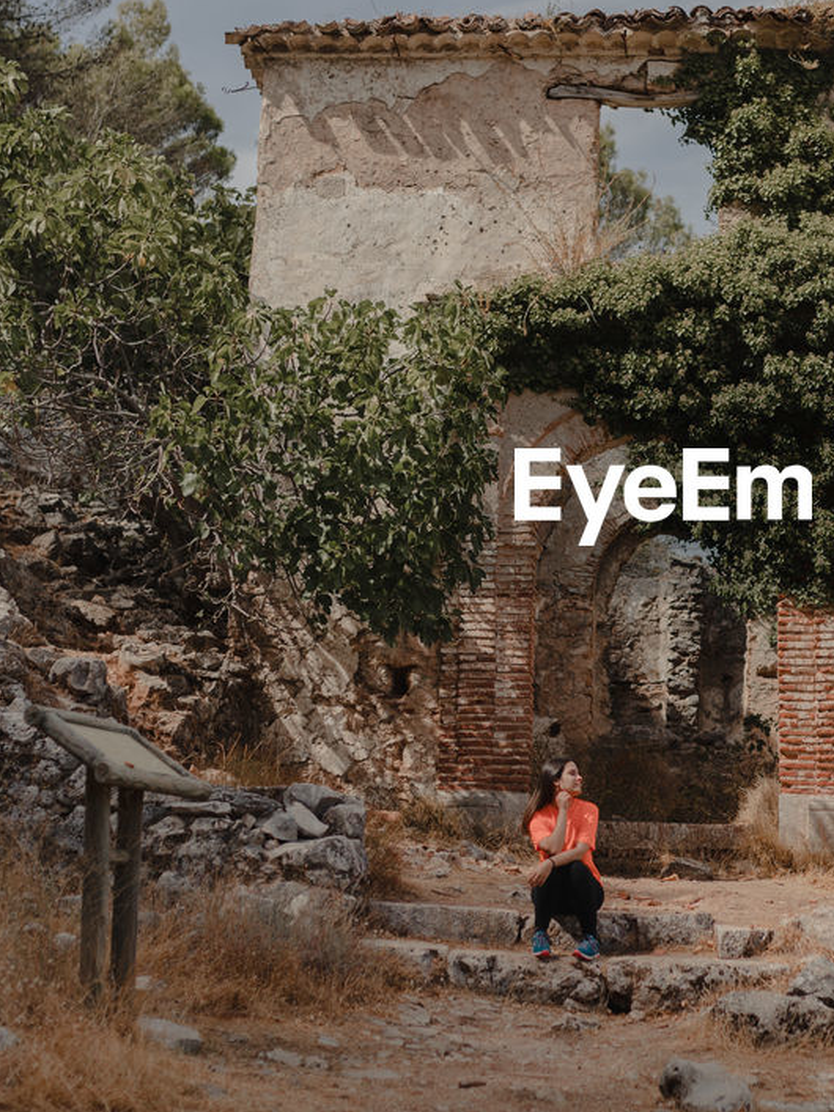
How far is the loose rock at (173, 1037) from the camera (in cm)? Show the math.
Edges: (136, 1025), (202, 1044)
Physical size ≈ 27.1 cm
Size in the image = sqrt((202 - 136)^2 + (1044 - 1025)^2) = 69 px
Focal length ≈ 1510 px
Depth = focal length * physical size / size in the image = 1510 * 27.1 / 69 = 593.1 cm
